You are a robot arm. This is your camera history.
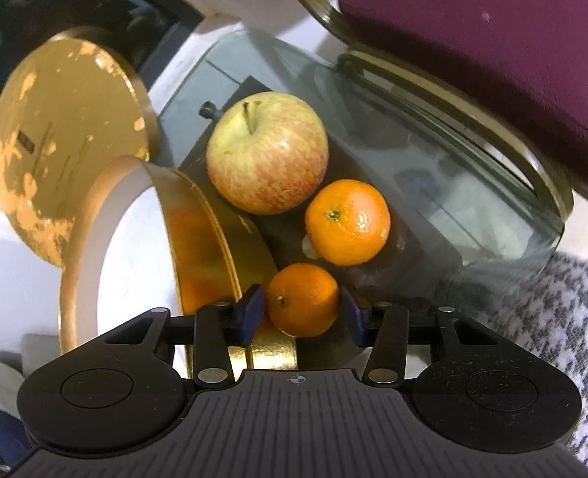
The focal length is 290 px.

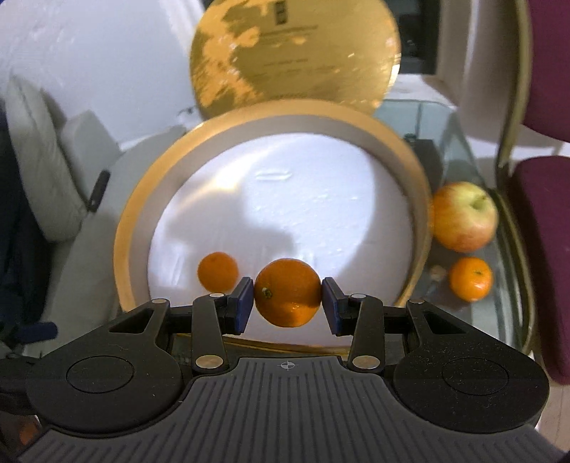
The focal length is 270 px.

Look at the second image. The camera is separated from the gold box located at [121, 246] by twenty-eight centimetres.
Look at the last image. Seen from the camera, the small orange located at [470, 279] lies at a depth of twenty-two centimetres.
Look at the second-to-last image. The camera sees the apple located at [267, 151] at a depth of fourteen centimetres.
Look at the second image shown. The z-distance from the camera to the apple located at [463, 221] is twenty-two centimetres.
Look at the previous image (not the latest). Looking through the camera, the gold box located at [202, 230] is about sixteen centimetres away.
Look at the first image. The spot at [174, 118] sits thirty-eight centimetres from the camera.
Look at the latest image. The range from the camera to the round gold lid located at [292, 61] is thirty-six centimetres.
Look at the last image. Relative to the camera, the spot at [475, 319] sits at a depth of twenty-four centimetres.
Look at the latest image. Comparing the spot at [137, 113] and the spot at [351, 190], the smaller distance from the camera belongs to the spot at [351, 190].
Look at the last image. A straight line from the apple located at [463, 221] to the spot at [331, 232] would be fifteen centimetres long.
